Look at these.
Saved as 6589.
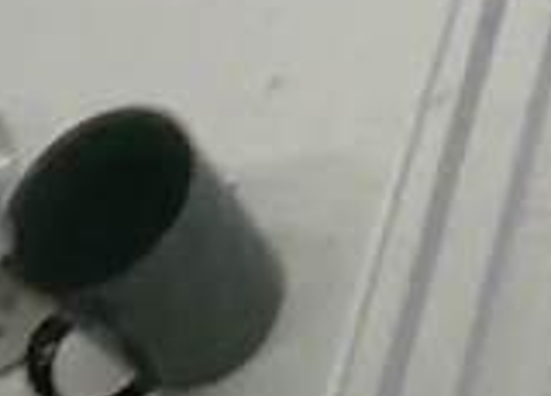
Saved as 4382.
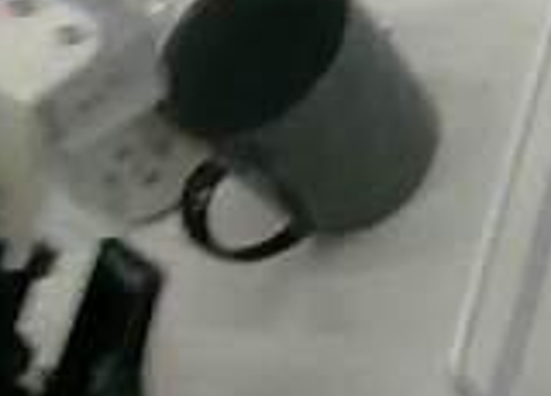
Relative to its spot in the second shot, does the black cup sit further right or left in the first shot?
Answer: left
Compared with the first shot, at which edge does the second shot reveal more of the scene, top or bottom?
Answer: bottom
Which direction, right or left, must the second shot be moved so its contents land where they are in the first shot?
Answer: left
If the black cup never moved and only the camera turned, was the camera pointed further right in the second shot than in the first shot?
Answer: no
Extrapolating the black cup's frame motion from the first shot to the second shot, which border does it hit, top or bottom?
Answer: top
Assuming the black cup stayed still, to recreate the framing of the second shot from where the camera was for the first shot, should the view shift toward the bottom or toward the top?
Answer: toward the bottom
